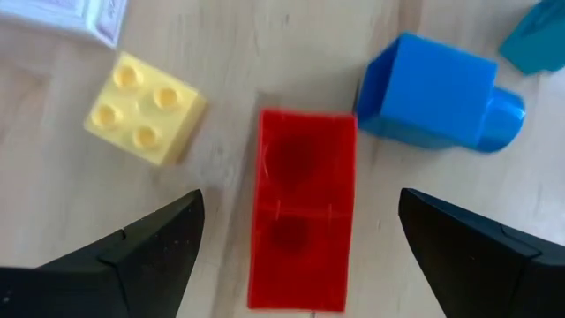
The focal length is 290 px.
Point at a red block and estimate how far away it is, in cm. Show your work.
Position in the image: (302, 208)
Edge pixels: (253, 207), (352, 214)
Size in pixels = √((352 - 253)² + (214 - 207)²) = 99 px
True size ≈ 3.1 cm
Distance = focal length × true size / size in pixels = 290 × 3.1 / 99 = 9.1 cm
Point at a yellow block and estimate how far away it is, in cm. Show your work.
Position in the image: (146, 109)
Edge pixels: (127, 151), (167, 73)
Size in pixels = √((167 - 127)² + (151 - 73)²) = 88 px
True size ≈ 3.2 cm
Distance = focal length × true size / size in pixels = 290 × 3.2 / 88 = 10.5 cm
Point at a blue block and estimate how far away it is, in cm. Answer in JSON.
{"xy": [439, 92], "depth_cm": 10.0}
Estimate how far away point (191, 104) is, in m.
0.107
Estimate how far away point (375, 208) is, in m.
0.131
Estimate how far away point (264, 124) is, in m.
0.091
